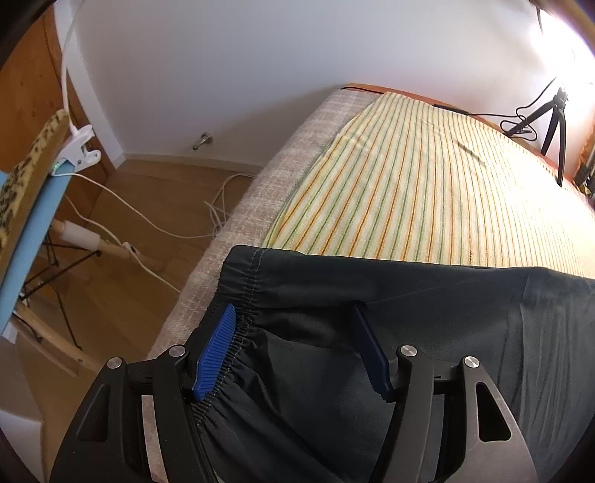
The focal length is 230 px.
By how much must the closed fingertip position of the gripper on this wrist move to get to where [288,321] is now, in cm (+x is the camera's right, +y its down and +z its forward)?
(-0.3, 0.4, -1.9)

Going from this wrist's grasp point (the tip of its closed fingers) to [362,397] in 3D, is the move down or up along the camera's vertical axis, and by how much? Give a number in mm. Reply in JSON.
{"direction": "down", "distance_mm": 39}

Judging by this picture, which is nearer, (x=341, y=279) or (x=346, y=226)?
(x=341, y=279)

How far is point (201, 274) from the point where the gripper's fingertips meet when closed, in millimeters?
74

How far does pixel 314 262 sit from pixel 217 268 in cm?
7.7

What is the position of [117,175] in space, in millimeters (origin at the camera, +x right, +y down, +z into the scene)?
(-960, -380, 928)

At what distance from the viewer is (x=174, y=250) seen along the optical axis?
2.019ft

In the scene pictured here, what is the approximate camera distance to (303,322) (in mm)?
110

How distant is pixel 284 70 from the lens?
1.433ft

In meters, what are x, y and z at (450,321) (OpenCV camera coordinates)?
(0.088, 0.043, 0.102)

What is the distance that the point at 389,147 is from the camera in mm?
219

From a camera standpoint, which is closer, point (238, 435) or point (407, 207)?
point (238, 435)

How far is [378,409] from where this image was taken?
3.38 inches

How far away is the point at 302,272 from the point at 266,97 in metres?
0.582

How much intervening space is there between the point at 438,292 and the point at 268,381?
0.102 m

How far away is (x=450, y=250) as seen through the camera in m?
0.139

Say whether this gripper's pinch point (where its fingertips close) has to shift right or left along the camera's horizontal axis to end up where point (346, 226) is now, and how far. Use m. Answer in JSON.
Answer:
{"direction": "right", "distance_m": 0.037}

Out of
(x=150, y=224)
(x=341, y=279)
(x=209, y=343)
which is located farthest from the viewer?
(x=150, y=224)

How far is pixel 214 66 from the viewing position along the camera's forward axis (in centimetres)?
47.0

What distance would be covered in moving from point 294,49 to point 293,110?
0.175 m

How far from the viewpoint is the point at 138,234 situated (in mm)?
672

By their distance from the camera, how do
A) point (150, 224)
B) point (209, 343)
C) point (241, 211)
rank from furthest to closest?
point (150, 224) > point (241, 211) > point (209, 343)

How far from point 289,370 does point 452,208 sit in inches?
7.01

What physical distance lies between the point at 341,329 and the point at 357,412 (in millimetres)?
45

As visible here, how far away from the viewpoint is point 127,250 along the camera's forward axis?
1.533ft

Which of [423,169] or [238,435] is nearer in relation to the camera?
[238,435]

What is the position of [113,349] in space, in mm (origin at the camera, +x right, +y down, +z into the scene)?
(-522, 300, 453)
